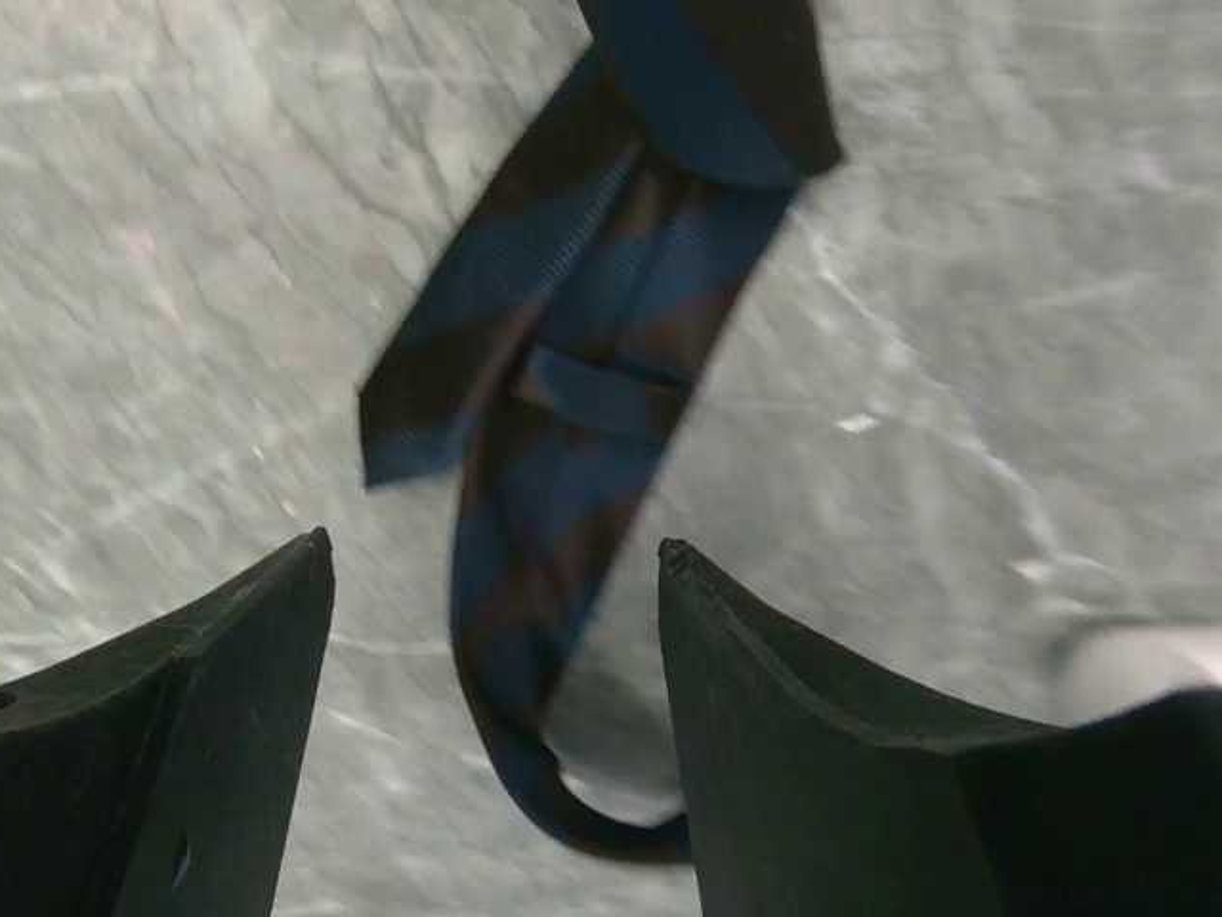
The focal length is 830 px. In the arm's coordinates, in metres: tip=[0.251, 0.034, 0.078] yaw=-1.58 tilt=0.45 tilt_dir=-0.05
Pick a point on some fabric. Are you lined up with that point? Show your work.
Fabric: pixel (545, 362)
Where the gripper would land: (495, 447)
Error right in the image ≈ 0.012 m
Error up in the image ≈ 0.022 m
Image right, in the arm's axes = (cos(yaw), sin(yaw)) = (cos(-1.58), sin(-1.58)) = (-0.009, -1.000)
Image up, in the arm's axes = (-sin(yaw), cos(yaw)) = (1.000, -0.009)
Move = error right × image right + error up × image up = 0.012 × (-0.009, -1.000) + 0.022 × (1.000, -0.009) = (0.022, -0.012) m
New position = tip + move = (0.251, 0.034) + (0.022, -0.012) = (0.273, 0.022) m
Length of the move = √(0.022² + (-0.012)²) = 0.025 m
Lined up (within 0.02 m)? 0.025 ≥ 0.02, so no
